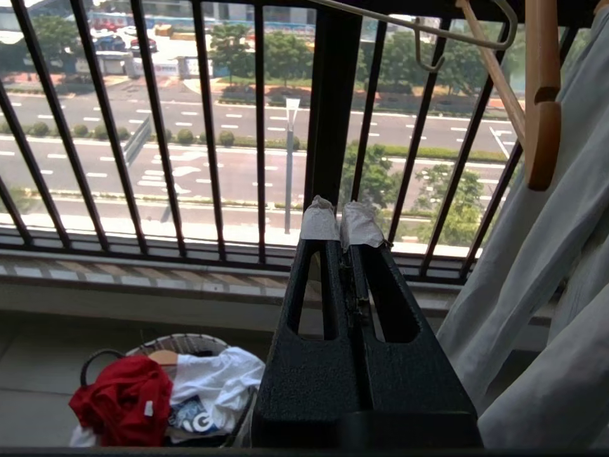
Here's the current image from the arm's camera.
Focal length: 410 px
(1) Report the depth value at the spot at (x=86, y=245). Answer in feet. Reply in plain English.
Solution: The spot at (x=86, y=245) has a depth from the camera of 4.7 ft.
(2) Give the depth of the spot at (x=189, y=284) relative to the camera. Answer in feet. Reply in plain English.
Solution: The spot at (x=189, y=284) appears at a camera distance of 4.3 ft.
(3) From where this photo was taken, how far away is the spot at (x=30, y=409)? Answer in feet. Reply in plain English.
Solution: The depth of the spot at (x=30, y=409) is 4.3 ft.
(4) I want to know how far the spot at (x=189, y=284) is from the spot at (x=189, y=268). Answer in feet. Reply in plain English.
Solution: The real-world distance between the spot at (x=189, y=284) and the spot at (x=189, y=268) is approximately 0.2 ft.
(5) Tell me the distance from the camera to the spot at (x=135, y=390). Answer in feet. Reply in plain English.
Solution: Relative to the camera, the spot at (x=135, y=390) sits at a depth of 2.8 ft.
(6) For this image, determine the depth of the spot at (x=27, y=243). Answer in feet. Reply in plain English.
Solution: From the viewpoint of this photo, the spot at (x=27, y=243) is 4.7 ft away.
